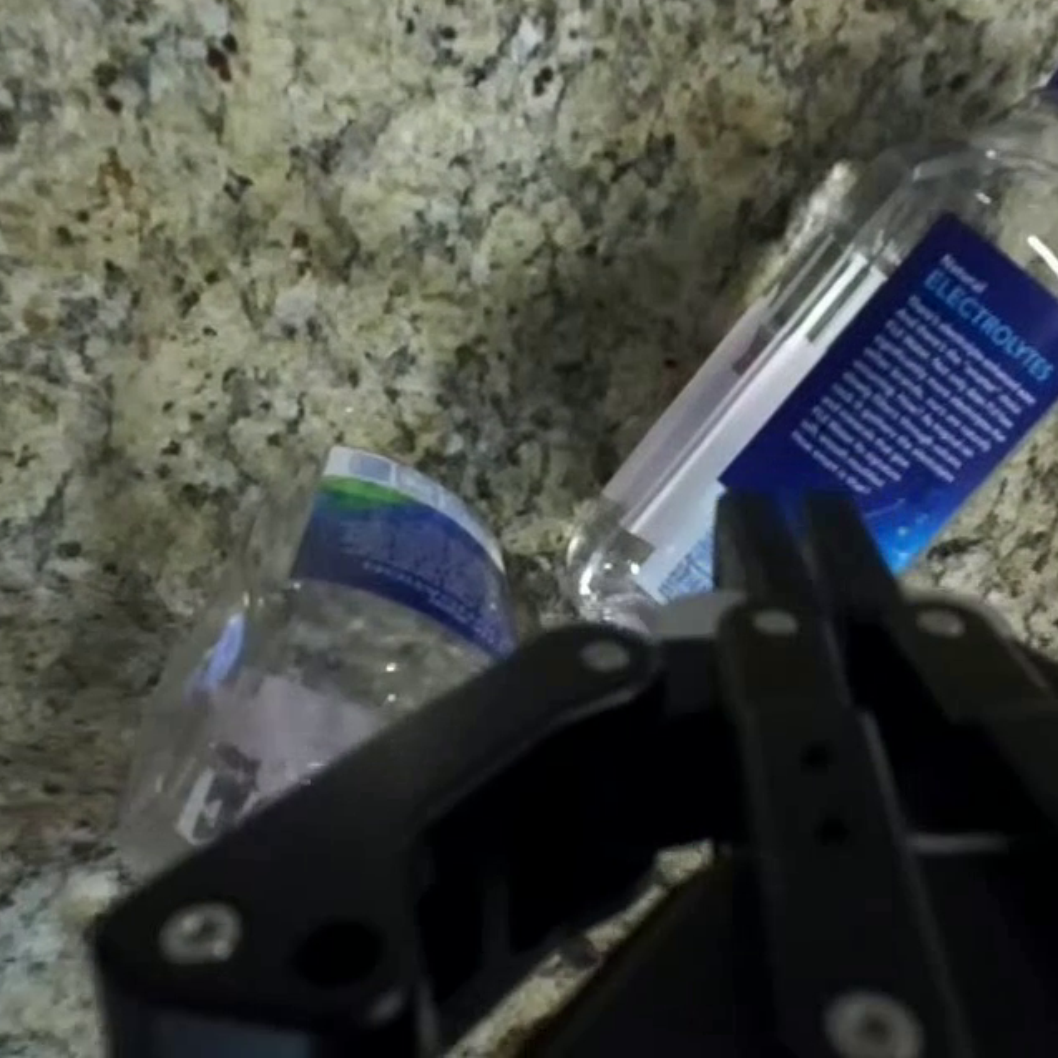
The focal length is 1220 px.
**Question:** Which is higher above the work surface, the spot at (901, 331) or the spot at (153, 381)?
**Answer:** the spot at (901, 331)

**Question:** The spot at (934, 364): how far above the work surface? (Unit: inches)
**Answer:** 2.6 inches

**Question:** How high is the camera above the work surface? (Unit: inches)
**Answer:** 12.1 inches

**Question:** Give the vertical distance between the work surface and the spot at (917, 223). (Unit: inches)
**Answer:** 2.1 inches

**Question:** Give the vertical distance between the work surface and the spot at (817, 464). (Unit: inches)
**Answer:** 2.6 inches

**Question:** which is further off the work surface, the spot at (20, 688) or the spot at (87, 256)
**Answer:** the spot at (20, 688)

